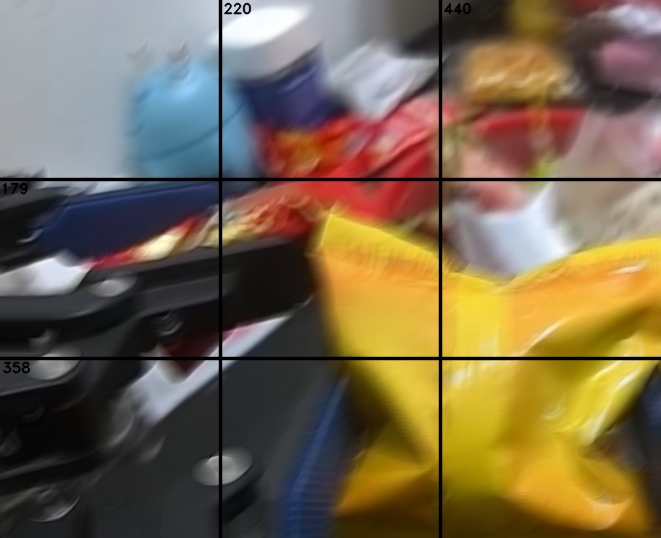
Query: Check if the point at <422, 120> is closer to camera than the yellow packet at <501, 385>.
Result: no
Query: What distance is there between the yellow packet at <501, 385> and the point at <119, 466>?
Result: The point at <119, 466> lies at a distance from the yellow packet at <501, 385> of about 283mm.
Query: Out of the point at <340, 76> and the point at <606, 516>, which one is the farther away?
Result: In terms of distance to the camera, between the point at <340, 76> and the point at <606, 516> the larger belongs to the point at <340, 76>.
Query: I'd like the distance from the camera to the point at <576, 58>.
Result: The point at <576, 58> is at a depth of 464mm.
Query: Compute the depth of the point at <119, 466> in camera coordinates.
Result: The picture puts the point at <119, 466> at a depth of 311mm.
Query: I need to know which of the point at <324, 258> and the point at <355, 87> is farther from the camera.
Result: Between the point at <324, 258> and the point at <355, 87>, the more distant from the lens is the point at <355, 87>.
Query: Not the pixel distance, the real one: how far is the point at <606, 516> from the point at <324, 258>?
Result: The Euclidean distance from the point at <606, 516> to the point at <324, 258> measures 68mm.
